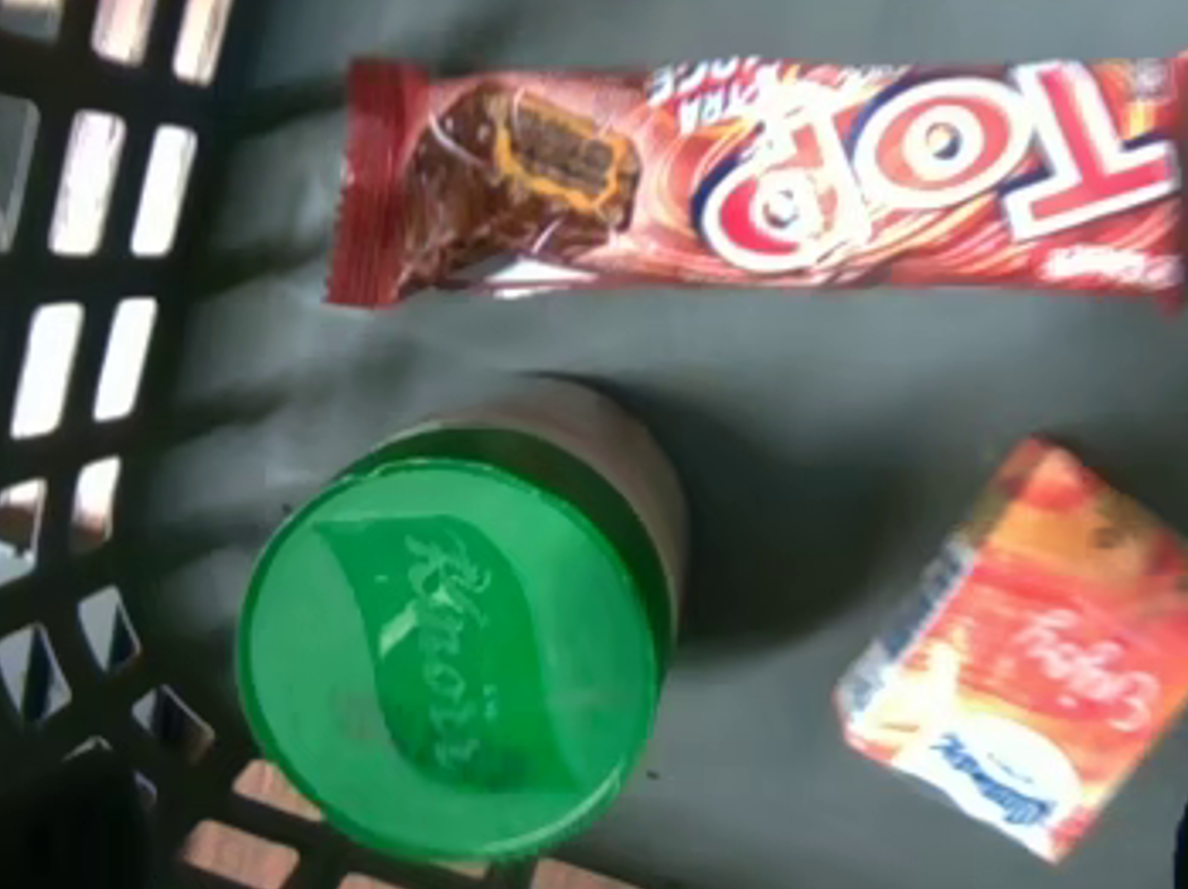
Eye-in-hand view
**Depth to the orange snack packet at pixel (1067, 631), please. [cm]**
Depth: 21.7 cm.

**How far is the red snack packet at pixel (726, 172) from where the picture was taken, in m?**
0.217 m, roughly.

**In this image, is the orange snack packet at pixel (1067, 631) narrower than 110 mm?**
Yes

